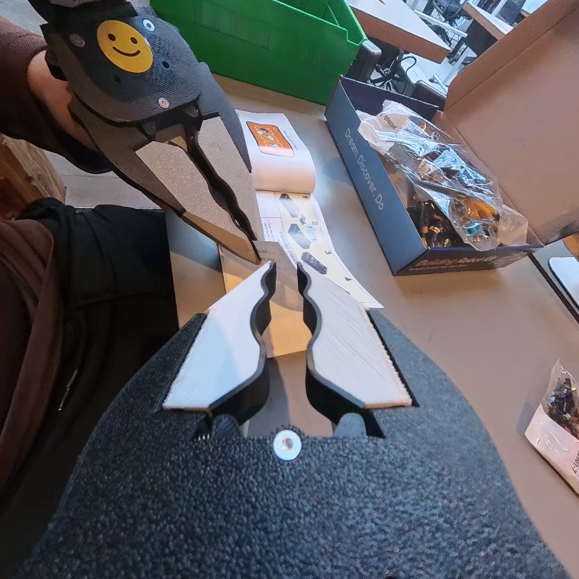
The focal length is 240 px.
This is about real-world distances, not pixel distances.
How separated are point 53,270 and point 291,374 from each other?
26.3 cm

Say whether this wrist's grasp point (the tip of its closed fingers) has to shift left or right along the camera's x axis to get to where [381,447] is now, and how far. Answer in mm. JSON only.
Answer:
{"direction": "right", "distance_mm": 20}

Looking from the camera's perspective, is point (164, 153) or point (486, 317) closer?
point (164, 153)

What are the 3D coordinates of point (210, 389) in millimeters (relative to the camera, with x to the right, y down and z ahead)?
(-22, 27, 67)

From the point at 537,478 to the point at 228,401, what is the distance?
1.164ft

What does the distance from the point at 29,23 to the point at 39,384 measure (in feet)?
7.15

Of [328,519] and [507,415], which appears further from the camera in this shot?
[507,415]

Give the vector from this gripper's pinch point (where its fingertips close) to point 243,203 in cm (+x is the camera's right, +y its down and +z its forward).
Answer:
(-3.2, -4.7, 2.0)

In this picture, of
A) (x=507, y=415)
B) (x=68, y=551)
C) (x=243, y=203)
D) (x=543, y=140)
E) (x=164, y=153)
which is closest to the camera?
(x=68, y=551)

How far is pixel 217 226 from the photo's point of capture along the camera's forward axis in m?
0.17

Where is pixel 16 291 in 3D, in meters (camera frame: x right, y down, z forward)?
(-0.243, 0.002, 0.216)

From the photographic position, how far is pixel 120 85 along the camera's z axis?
13.4 cm

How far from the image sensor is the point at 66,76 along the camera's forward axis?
0.12m

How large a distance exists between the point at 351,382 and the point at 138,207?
119.0cm

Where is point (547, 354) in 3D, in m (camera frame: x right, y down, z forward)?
(0.353, 0.089, 0.333)

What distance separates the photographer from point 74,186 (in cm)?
94.7

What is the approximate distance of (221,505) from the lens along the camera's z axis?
0.142 feet

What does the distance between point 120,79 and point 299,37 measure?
34.3 centimetres

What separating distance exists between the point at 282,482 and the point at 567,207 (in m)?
0.50

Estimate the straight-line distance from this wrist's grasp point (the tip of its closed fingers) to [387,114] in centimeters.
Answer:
29.1

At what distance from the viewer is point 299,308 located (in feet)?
0.79

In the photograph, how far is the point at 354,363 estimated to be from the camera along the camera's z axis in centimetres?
7.5

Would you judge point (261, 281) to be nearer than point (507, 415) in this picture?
Yes

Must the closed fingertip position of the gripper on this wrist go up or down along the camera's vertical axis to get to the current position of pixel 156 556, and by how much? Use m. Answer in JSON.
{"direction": "down", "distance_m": 0.056}

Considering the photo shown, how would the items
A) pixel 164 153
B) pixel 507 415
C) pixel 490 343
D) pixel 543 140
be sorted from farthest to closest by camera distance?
pixel 543 140, pixel 490 343, pixel 507 415, pixel 164 153

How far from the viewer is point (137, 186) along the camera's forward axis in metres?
0.14

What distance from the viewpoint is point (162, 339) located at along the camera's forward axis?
276mm
